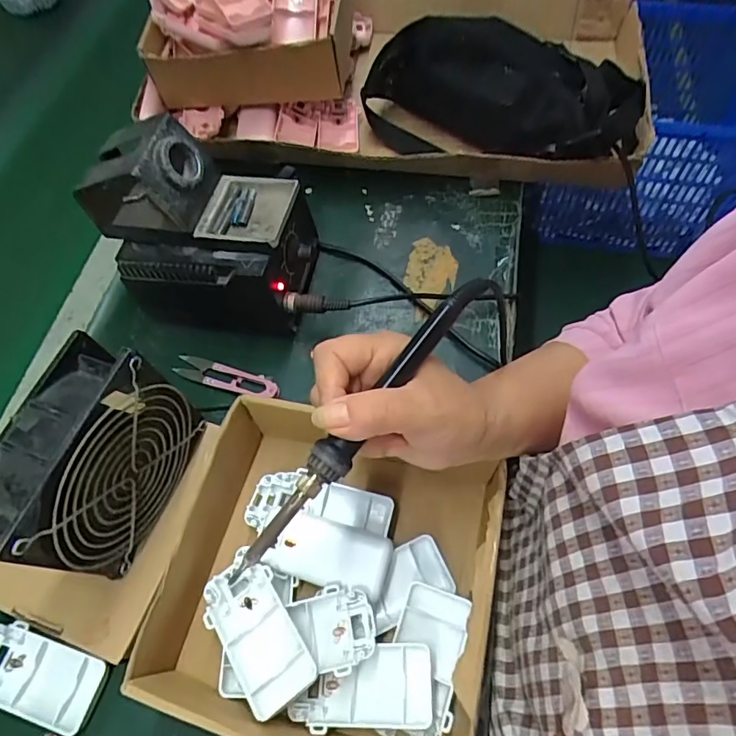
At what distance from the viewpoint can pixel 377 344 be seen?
288 mm

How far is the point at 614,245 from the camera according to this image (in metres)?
1.410

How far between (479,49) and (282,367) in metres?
0.438

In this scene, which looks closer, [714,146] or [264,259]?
[264,259]

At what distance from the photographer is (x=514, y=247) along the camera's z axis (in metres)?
0.514

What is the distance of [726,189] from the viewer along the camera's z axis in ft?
3.923

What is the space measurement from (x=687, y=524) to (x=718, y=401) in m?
0.071

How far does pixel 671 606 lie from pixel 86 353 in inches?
12.81

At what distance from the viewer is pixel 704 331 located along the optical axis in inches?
9.88

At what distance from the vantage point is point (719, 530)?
0.205 metres

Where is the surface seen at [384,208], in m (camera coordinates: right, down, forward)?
(0.018, -0.170, 0.552)

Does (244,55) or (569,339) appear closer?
(569,339)

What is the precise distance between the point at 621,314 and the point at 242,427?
12.09 inches

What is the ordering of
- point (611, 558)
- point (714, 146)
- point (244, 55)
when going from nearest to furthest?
point (611, 558)
point (244, 55)
point (714, 146)

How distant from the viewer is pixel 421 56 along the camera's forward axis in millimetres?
532

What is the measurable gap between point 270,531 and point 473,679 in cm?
14.8

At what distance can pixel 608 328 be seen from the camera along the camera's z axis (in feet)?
1.314

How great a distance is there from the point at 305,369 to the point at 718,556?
348 mm

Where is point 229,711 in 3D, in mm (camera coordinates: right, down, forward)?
(-85, 211, 319)

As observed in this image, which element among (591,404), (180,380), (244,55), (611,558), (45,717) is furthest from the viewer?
(244,55)

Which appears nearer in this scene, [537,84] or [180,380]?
[180,380]

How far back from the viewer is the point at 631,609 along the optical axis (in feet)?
0.803

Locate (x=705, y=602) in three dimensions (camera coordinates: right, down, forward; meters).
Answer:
(0.126, 0.087, 0.193)
